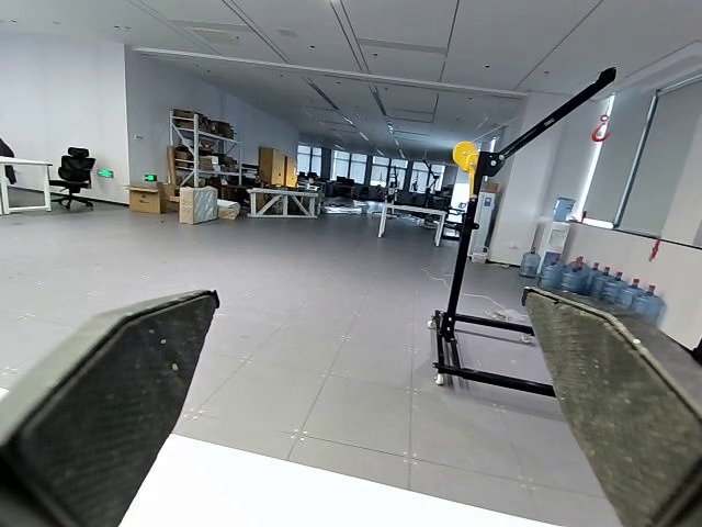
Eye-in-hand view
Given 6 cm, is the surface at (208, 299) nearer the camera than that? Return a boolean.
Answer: false
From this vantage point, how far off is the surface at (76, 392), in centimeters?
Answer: 6 cm or so.
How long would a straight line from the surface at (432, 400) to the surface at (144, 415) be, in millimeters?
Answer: That's roughly 1948 mm.
